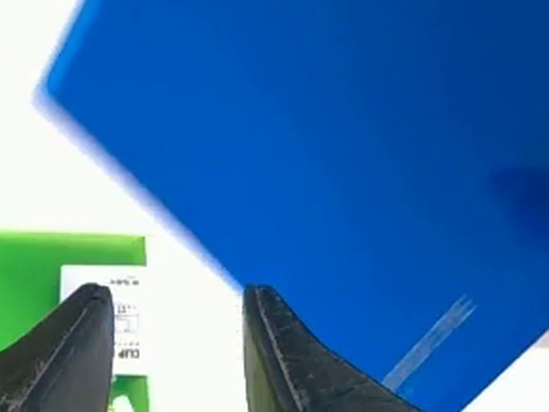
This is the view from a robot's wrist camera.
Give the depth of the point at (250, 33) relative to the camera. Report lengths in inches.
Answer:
about 11.7 in
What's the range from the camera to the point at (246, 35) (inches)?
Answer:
about 11.8 in
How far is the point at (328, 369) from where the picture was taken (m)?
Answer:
about 0.097 m
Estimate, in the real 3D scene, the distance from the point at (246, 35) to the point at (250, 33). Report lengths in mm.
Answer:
about 2 mm
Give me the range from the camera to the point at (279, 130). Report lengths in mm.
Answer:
about 300 mm
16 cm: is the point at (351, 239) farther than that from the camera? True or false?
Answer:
true
